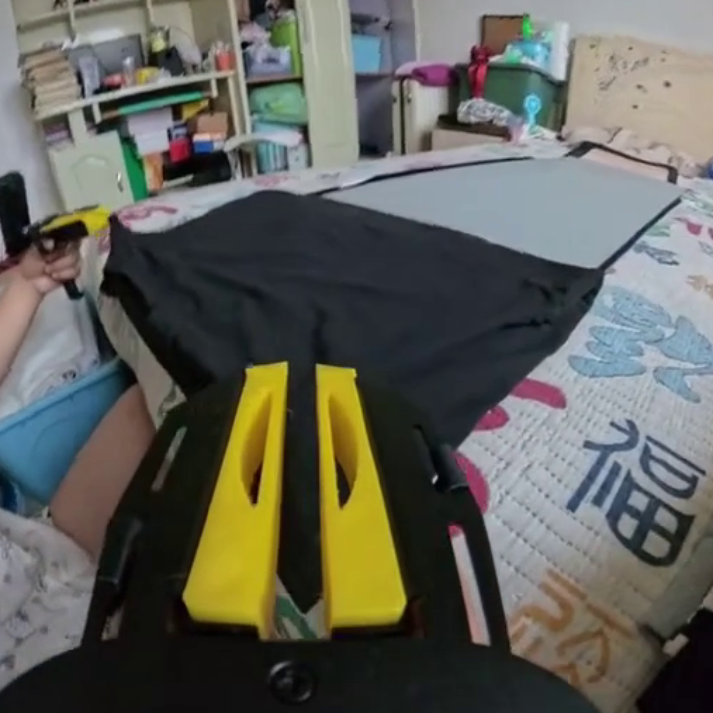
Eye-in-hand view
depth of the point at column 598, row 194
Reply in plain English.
Estimated at 32.2 inches.

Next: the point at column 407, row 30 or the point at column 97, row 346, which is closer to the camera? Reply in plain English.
The closer one is the point at column 97, row 346.

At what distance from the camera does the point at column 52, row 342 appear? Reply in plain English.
About 31.5 inches.

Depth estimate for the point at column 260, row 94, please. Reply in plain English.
I'd say 103.3 inches.

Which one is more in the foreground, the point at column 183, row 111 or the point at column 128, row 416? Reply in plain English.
Should be the point at column 128, row 416.

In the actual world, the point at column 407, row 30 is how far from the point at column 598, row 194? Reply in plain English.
About 118.7 inches apart.

